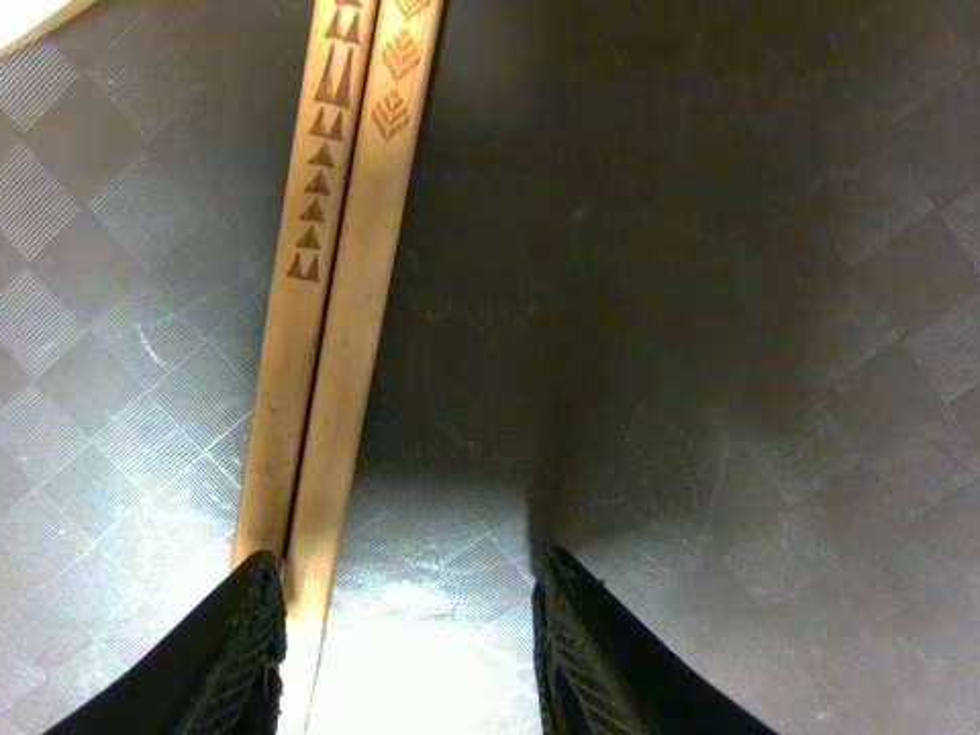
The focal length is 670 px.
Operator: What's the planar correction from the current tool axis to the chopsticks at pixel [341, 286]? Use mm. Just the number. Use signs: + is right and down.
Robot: -7, -43
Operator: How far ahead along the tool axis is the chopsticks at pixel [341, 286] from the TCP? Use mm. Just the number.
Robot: 16
